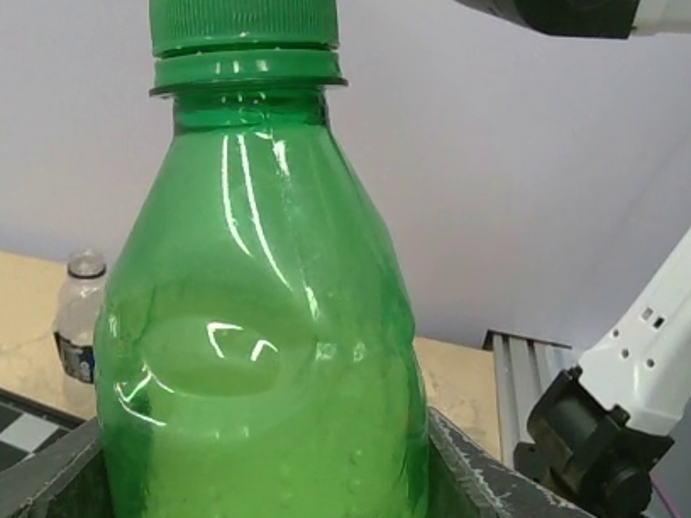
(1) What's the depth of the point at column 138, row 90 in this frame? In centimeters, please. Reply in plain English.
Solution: About 72.6 centimeters.
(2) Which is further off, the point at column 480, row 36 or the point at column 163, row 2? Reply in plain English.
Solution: That's the point at column 480, row 36.
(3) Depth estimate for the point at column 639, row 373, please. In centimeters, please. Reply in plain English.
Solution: Depth: 43.6 centimeters.
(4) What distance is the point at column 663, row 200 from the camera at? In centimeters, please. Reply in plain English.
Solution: The camera is 69.5 centimeters from the point at column 663, row 200.
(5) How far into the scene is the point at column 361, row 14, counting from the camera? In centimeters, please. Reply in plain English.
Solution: Somewhere near 65.8 centimeters.
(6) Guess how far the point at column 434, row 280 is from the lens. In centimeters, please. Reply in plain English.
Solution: It's roughly 77.0 centimeters from the lens.
